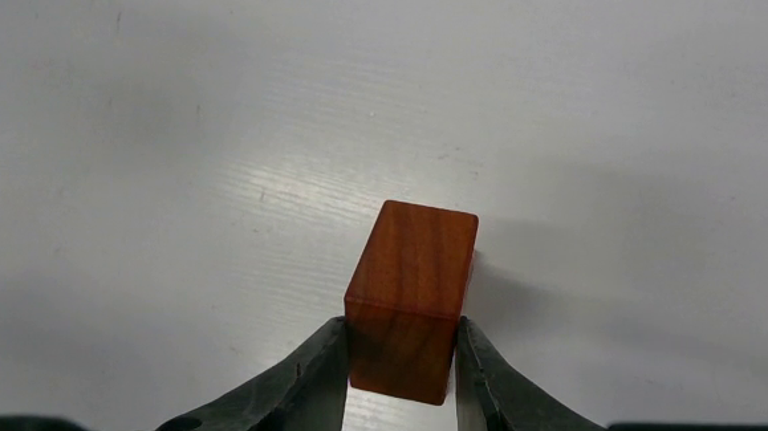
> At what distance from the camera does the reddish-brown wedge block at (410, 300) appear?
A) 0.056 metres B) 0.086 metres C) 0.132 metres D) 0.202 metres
C
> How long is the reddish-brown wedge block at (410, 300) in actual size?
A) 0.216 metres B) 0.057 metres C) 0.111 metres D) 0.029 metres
B
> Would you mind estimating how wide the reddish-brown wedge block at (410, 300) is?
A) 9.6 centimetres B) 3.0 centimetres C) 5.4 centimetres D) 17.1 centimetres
B
